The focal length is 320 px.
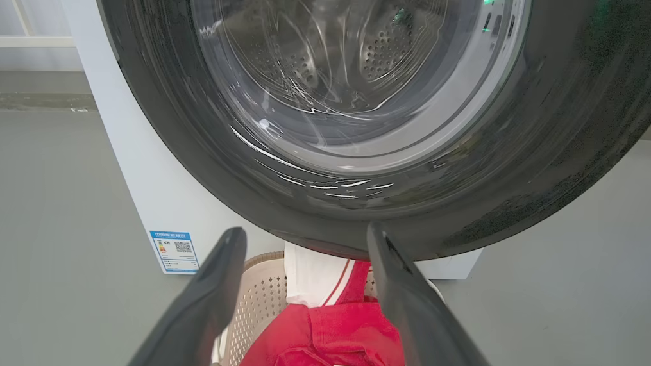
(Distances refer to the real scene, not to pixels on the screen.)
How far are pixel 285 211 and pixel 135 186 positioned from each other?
0.229 meters

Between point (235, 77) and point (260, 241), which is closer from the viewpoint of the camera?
point (235, 77)

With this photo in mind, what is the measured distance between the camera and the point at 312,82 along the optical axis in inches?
15.46

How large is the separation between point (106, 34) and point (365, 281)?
454 millimetres

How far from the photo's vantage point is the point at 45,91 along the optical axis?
100.7 centimetres

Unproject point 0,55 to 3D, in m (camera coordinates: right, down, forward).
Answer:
(-1.228, -0.483, 1.081)

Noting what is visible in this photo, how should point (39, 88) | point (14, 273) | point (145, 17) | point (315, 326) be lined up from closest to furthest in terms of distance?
point (145, 17) < point (315, 326) < point (14, 273) < point (39, 88)

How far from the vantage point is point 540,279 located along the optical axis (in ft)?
2.053

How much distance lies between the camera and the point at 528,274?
0.634 metres

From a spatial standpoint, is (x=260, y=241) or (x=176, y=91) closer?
(x=176, y=91)

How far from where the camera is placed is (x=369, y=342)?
392mm

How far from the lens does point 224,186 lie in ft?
1.287

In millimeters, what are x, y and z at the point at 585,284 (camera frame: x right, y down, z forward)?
(515, 202, 621)

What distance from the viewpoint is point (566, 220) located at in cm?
77.0

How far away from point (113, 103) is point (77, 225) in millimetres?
461

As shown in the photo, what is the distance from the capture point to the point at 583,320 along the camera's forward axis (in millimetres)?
557

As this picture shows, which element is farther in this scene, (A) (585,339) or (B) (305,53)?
(A) (585,339)

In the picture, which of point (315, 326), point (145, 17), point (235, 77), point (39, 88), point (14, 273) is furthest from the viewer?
point (39, 88)

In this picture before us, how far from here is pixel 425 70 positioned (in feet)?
1.232

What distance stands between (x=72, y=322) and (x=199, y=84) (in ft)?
1.534

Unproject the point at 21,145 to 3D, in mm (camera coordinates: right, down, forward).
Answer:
(-932, -114, 901)

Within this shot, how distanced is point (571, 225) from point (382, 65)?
69.2 centimetres

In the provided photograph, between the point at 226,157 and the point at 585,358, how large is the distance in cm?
63.7
